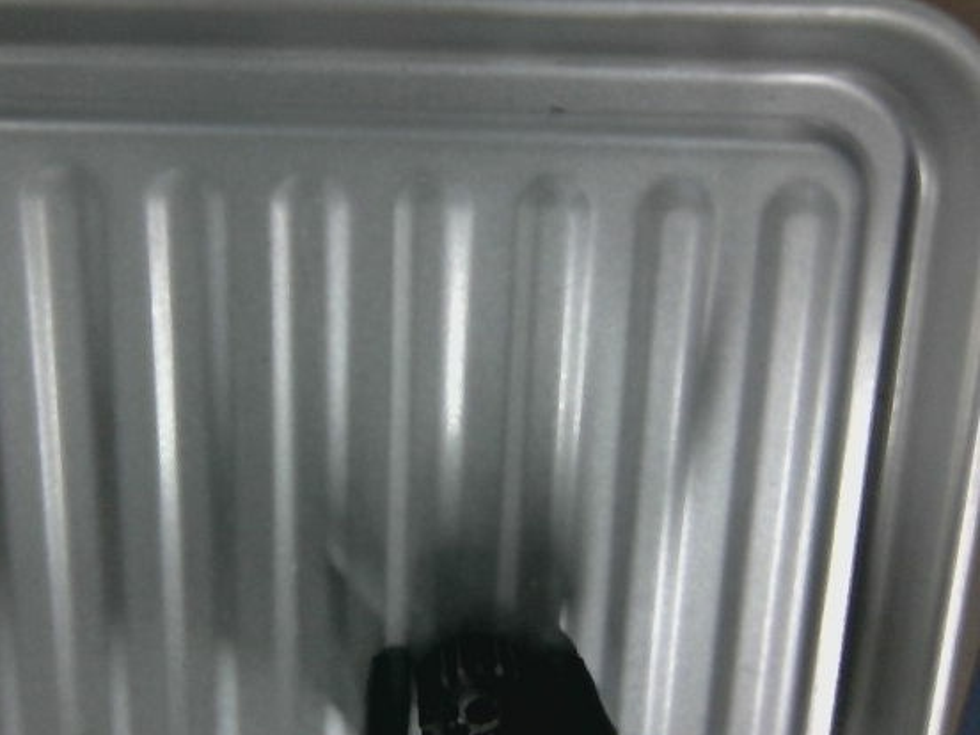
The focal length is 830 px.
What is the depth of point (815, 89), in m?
0.13
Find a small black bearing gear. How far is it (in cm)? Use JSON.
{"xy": [476, 677], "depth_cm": 14.1}
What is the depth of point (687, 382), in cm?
14.1
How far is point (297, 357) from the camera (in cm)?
14.1
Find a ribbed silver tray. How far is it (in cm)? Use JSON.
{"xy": [299, 332], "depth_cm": 14.0}
